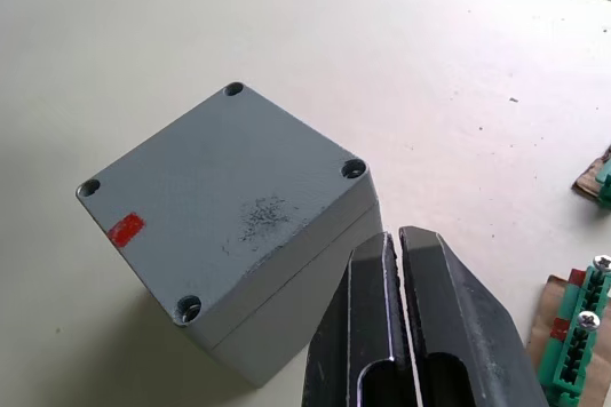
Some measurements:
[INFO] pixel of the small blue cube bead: no small blue cube bead in this image
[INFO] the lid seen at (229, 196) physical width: 6.8 cm
